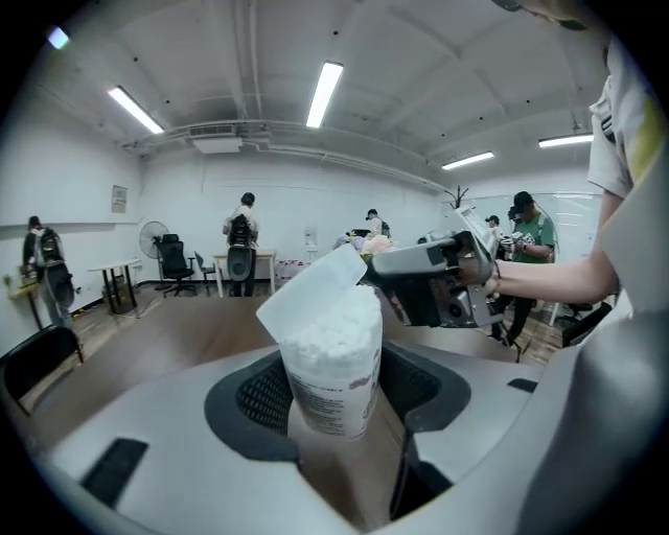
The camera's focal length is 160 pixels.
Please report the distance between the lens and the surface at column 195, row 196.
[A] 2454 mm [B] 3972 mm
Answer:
[A] 2454 mm
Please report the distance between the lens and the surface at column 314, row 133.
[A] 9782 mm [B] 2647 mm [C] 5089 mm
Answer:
[B] 2647 mm
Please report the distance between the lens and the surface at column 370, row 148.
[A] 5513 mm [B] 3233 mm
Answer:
[B] 3233 mm
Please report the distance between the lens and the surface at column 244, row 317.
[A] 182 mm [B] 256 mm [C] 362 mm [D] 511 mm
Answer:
[D] 511 mm
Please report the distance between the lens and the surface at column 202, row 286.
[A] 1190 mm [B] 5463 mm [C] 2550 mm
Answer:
[C] 2550 mm
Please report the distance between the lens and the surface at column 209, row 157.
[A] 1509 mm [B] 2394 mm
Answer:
[B] 2394 mm
